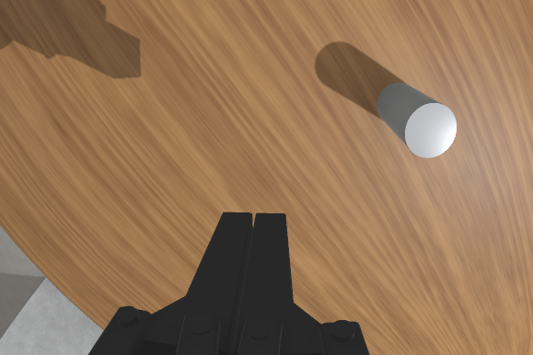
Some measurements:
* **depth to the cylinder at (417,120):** 6 inches
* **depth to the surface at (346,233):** 10 inches
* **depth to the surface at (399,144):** 9 inches
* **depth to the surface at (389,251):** 10 inches
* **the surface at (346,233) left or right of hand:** Right
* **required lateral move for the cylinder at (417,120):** Right
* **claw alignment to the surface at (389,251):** 4 inches to the right and 4 inches down
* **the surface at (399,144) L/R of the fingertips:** Right
